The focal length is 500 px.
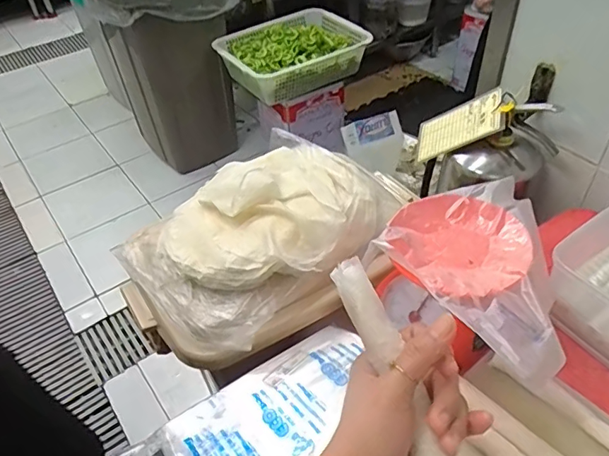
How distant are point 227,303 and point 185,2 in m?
1.16

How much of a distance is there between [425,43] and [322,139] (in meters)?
1.14

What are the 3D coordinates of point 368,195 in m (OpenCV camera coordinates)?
(0.099, -0.051, 0.767)

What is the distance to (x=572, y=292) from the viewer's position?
67.1cm

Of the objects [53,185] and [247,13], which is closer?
[247,13]

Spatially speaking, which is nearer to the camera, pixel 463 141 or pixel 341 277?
pixel 341 277

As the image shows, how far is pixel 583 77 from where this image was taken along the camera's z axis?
0.85 metres

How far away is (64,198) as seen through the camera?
6.426ft

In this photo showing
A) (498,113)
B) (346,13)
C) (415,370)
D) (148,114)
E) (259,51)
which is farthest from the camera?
(346,13)

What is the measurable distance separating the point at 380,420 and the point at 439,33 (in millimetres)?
2606

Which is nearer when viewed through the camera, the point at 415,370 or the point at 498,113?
the point at 415,370

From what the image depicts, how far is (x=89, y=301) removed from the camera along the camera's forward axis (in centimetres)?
157.8

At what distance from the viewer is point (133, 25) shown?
1495 mm

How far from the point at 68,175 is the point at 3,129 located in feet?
2.21

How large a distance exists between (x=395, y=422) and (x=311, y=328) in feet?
1.46

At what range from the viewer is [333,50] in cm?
158.2

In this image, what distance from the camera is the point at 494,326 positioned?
1.681ft

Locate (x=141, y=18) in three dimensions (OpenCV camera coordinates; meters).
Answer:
(-0.481, -0.621, 1.472)

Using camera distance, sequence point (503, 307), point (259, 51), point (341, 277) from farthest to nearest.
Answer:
point (259, 51)
point (503, 307)
point (341, 277)

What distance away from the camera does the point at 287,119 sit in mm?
1692

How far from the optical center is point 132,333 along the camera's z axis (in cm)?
148.7

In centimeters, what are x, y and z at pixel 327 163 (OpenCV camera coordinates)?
(3.8, -10.6, 81.6)

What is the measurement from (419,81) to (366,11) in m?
0.40
